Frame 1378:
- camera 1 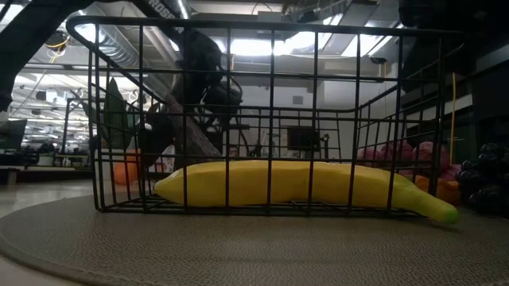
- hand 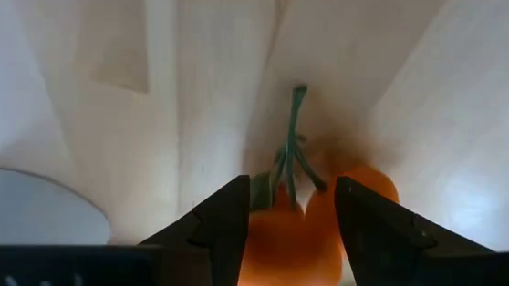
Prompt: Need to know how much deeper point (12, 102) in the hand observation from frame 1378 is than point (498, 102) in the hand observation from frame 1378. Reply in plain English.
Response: Depth difference is 3.7 cm.

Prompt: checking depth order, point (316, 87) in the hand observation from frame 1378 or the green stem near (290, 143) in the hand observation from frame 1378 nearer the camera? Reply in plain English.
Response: I'd say point (316, 87) in the hand observation from frame 1378.

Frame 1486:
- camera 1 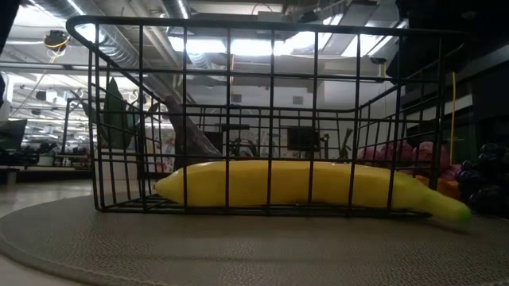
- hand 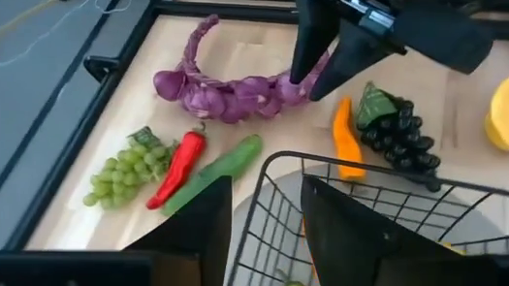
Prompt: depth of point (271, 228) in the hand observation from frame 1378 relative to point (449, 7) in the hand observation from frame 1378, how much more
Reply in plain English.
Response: 2.5 cm behind.

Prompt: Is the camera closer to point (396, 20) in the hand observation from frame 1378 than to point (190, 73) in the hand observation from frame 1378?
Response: yes

